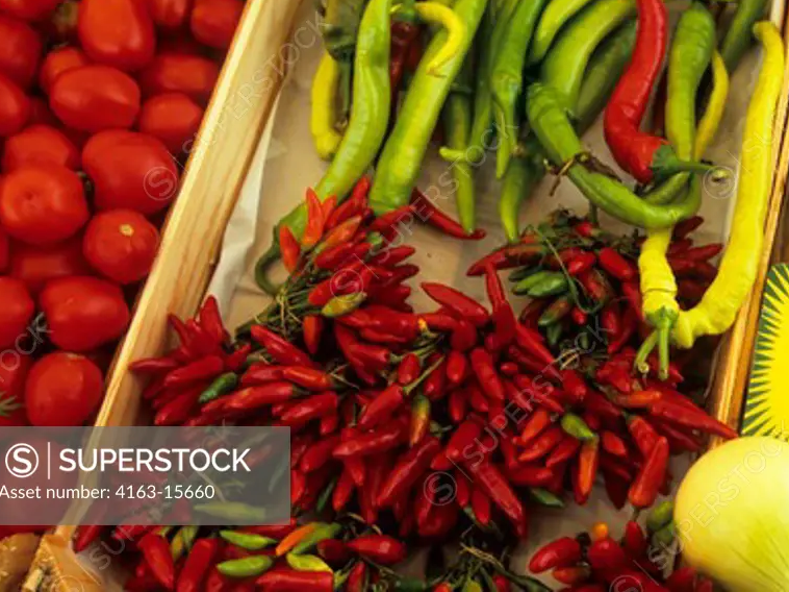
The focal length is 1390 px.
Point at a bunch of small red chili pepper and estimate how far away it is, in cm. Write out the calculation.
Pixel: (594, 279)
Endpoints: (468, 273), (713, 277)
Span in pixels = √((713 − 468)² + (277 − 273)²) = 245 px
Actual span ≈ 12.3 cm
Depth = focal length × actual span / span in pixels = 1390 × 12.3 / 245 = 69.8 cm
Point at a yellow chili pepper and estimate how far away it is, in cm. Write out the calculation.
Pixel: (741, 221)
Endpoints: (664, 359), (783, 45)
Span in pixels = √((783 − 664)² + (359 − 45)²) = 336 px
Actual span ≈ 16.3 cm
Depth = focal length × actual span / span in pixels = 1390 × 16.3 / 336 = 67.4 cm
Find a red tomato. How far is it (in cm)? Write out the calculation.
Pixel: (129, 172)
Endpoints: (84, 148), (174, 194)
Span in pixels = √((174 − 84)² + (194 − 148)²) = 101 px
Actual span ≈ 5.3 cm
Depth = focal length × actual span / span in pixels = 1390 × 5.3 / 101 = 72.9 cm
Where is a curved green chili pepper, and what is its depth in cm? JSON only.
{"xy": [360, 105], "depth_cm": 76.3}
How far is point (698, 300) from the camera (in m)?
0.696
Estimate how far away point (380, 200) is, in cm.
75.2
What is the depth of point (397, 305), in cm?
71.7
